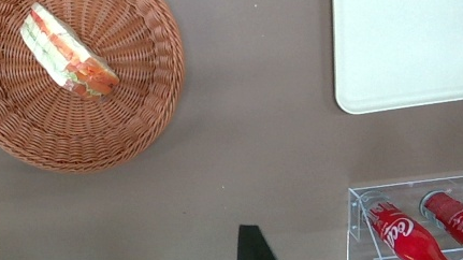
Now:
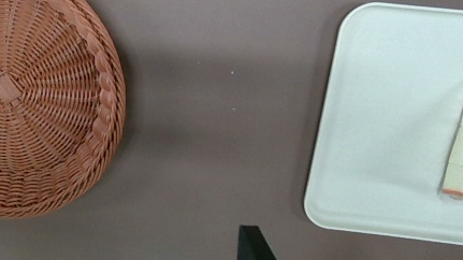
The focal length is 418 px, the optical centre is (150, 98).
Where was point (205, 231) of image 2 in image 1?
[262, 145]
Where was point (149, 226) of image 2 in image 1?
[215, 153]
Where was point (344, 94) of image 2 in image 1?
[346, 0]
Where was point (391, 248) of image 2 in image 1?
[411, 118]
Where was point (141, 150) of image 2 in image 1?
[195, 89]
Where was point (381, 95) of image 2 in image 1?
out of view
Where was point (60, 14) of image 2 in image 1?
out of view
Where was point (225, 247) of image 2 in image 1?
[280, 154]
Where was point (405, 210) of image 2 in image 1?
[414, 83]
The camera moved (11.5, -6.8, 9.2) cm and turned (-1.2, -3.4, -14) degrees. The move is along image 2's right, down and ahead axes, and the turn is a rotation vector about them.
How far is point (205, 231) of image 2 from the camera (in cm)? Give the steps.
Match in image 1: (262, 145)
Lens distortion: small
With the camera's turn undone = (262, 145) rotated by (1.2, 3.4, 14) degrees = (274, 166)
Disparity in x = 274 - 205 = 69 px
Pixels from centre = 274 - 150 = 124 px
Depth = (focal length · move right - pixels from centre · move ahead) / disparity = (418 · 11.5 - 124 · 9.2) / 69 = (4807 - 1140.8) / 69 = 3666.2 / 69 = 53.1 cm
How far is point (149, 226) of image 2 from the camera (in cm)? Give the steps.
Match in image 1: (215, 153)
Lens distortion: small
With the camera's turn undone = (215, 153) rotated by (1.2, 3.4, 14) degrees = (226, 162)
Disparity in x = 226 - 149 = 77 px
Pixels from centre = 226 - 150 = 76 px
Depth = (focal length · move right - pixels from centre · move ahead) / disparity = (418 · 11.5 - 76 · 9.2) / 77 = (4807 - 699.2) / 77 = 4107.8 / 77 = 53.3 cm
